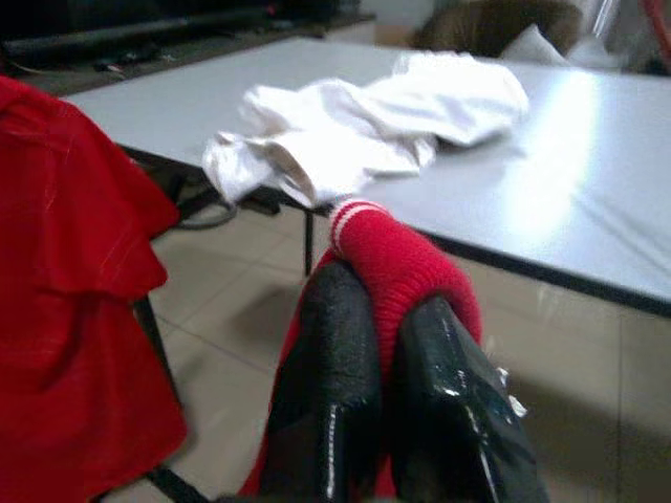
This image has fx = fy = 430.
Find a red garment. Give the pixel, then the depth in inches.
x=403, y=253, 2.9 in

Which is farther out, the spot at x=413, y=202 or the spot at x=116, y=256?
the spot at x=116, y=256

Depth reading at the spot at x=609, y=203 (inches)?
~13.5 in

